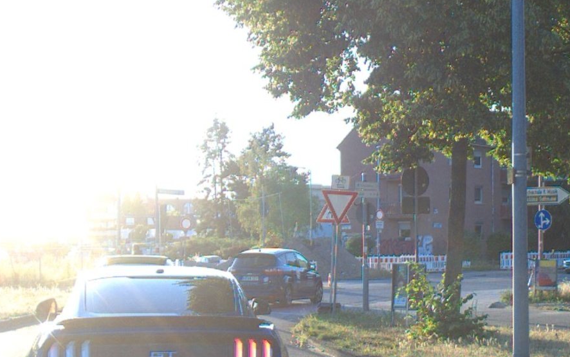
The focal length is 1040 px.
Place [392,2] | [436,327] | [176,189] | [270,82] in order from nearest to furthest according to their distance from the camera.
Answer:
1. [392,2]
2. [436,327]
3. [270,82]
4. [176,189]

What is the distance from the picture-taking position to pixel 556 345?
15.2 metres

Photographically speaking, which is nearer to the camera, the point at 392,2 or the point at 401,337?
the point at 392,2

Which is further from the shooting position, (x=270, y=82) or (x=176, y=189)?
(x=176, y=189)

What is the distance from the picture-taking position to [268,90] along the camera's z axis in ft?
63.8

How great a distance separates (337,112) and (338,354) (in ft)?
19.3

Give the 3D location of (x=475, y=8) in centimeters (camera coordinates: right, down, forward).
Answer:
(282, -240, 1534)

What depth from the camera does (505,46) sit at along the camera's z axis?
1408 centimetres

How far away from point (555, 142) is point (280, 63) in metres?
4.42

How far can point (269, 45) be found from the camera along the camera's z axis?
787 inches

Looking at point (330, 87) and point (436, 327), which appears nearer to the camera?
point (436, 327)

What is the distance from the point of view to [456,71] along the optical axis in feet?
47.6

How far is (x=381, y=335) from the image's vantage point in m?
17.6

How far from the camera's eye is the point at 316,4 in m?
16.2

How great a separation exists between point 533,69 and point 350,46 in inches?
141

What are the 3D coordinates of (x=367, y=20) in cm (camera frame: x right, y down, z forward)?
(117, -211, 1476)

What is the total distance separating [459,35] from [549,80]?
2182 millimetres

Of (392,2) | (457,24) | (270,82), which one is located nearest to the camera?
(457,24)

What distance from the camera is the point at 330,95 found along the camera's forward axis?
1948 cm

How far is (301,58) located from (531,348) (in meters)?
5.54

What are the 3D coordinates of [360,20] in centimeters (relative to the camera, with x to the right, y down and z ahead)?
(108, -212, 1480)

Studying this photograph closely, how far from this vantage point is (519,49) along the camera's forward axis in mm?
12634

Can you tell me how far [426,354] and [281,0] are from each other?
5639 millimetres
